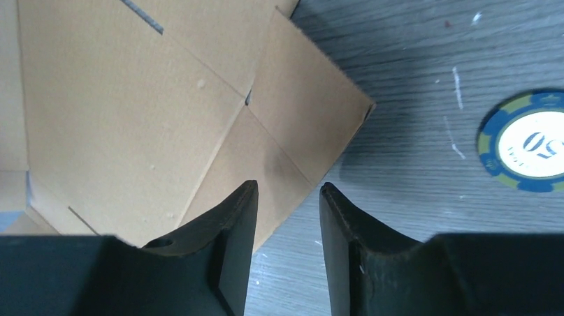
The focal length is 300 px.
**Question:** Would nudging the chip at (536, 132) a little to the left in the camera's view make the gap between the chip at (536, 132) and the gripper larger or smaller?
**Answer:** Smaller.

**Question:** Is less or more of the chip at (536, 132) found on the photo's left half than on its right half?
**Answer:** Less.

